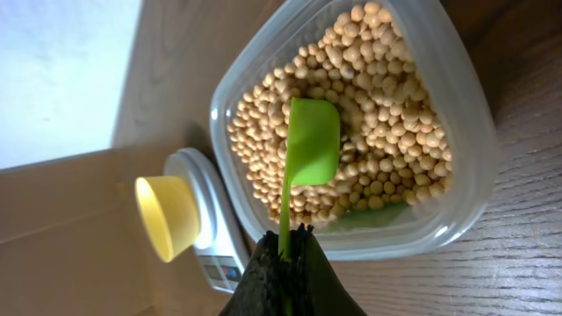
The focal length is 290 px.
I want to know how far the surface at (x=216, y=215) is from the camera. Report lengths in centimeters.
36.2 centimeters

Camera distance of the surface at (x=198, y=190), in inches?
14.0 inches

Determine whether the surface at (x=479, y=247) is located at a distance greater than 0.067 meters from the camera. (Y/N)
Y

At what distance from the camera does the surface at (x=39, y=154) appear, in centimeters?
89.2 centimeters

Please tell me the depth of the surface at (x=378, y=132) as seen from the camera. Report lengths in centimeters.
13.5 centimeters

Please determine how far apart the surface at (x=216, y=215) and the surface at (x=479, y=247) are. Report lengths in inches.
11.1 inches

